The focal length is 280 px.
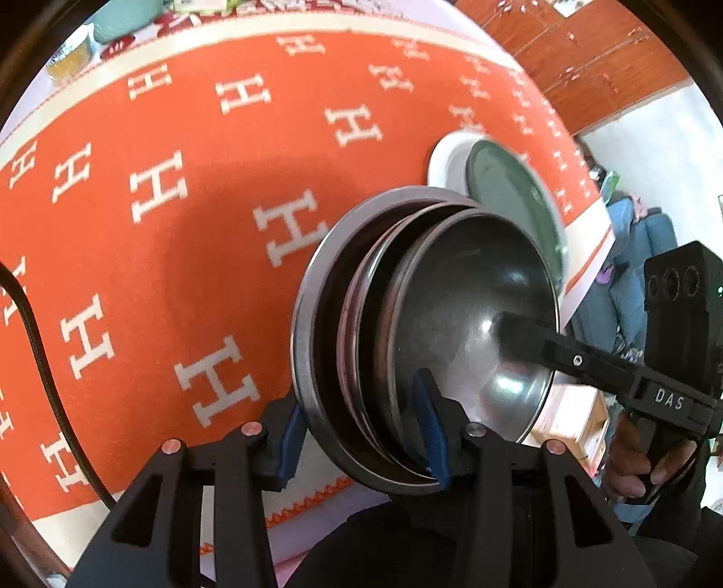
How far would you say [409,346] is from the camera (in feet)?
0.418

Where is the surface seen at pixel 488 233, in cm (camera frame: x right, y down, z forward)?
(6.3, -3.6, 12.3)

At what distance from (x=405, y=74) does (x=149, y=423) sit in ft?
1.401

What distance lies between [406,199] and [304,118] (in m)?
0.157

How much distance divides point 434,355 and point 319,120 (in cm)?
21.0

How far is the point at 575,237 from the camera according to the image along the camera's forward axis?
13.42 inches

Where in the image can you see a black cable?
(35, 326)

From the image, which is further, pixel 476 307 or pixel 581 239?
pixel 581 239

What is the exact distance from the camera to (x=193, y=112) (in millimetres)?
160

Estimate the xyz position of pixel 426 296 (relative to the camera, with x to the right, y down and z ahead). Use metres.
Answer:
(0.032, -0.005, 0.129)

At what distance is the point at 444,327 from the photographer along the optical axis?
0.137 meters

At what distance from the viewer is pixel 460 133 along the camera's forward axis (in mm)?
239

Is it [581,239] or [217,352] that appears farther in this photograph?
[581,239]

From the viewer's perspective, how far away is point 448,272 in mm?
130

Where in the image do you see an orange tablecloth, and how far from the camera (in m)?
(158,249), 0.147 m

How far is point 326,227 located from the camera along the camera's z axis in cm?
19.1

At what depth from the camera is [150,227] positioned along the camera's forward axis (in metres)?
0.145

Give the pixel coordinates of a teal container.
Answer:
[121, 22]

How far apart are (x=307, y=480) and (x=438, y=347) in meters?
0.129
